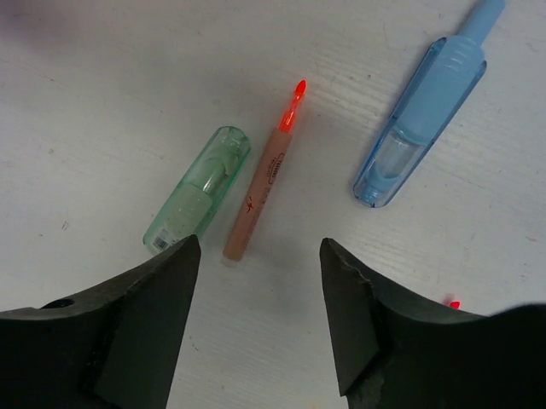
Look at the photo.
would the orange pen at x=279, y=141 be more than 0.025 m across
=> no
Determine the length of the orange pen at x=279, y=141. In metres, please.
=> 0.105
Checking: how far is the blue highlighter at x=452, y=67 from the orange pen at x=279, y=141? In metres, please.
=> 0.086
